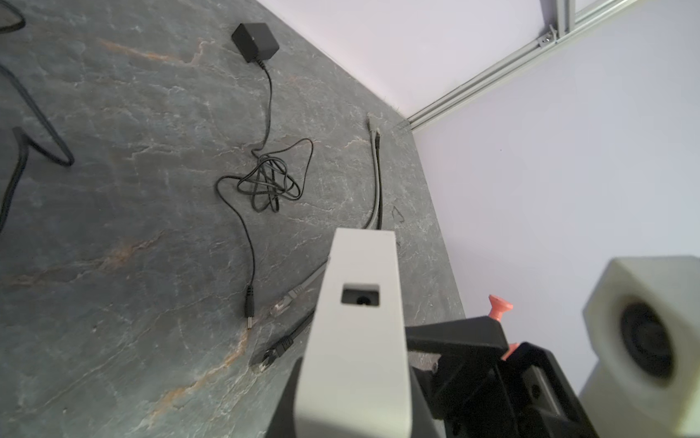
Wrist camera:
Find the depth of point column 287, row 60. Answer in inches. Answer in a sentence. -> The estimated depth of point column 287, row 60 from the camera is 16.8 in.
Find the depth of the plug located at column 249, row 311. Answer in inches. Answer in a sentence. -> The estimated depth of the plug located at column 249, row 311 from the camera is 9.9 in.
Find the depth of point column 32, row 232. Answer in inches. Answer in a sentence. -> The estimated depth of point column 32, row 232 from the camera is 6.3 in.
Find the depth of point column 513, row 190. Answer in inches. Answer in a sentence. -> The estimated depth of point column 513, row 190 from the camera is 28.7 in.
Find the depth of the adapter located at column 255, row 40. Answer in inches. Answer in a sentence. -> The estimated depth of the adapter located at column 255, row 40 from the camera is 13.3 in.
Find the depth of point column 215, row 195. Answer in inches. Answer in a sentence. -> The estimated depth of point column 215, row 195 from the camera is 10.3 in.
